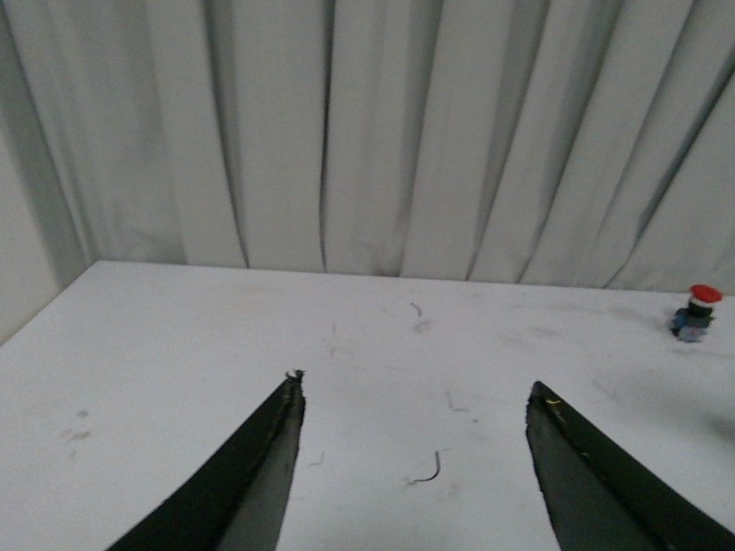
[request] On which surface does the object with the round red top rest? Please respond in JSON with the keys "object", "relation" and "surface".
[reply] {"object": "object with the round red top", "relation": "on", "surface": "white table"}
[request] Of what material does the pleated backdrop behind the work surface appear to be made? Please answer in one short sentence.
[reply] The backdrop appears to be made of fabric.
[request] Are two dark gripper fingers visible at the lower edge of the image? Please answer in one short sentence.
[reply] Yes, two dark gripper fingers are visible at the lower edge of the image.
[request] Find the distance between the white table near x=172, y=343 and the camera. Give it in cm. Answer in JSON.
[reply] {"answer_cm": 57.1}
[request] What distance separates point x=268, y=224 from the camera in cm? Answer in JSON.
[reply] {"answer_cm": 66.6}
